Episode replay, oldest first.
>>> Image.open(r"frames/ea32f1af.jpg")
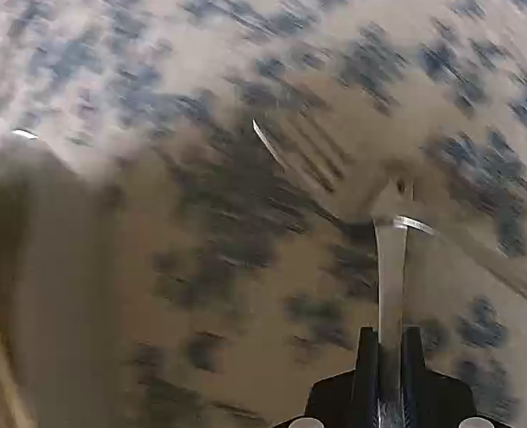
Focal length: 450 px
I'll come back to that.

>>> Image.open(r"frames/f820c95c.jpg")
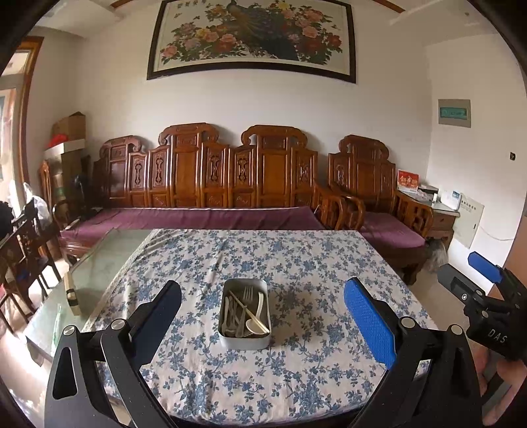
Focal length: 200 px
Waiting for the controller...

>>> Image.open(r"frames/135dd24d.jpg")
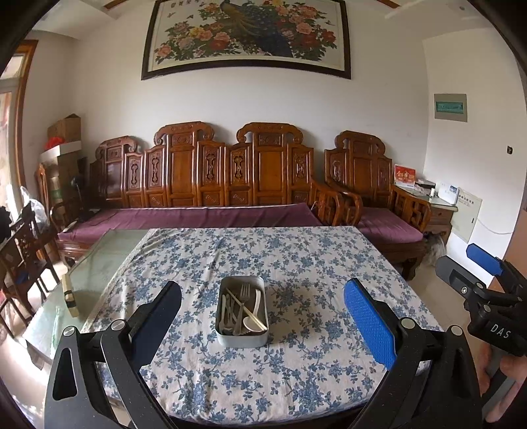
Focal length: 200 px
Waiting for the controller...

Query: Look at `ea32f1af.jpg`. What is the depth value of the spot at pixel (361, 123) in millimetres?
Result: 191 millimetres
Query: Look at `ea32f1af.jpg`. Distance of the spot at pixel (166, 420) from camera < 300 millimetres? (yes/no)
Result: yes
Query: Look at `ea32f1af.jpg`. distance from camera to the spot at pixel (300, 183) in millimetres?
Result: 187 millimetres
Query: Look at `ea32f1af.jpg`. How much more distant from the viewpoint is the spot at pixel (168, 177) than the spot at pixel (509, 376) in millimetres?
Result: 89 millimetres
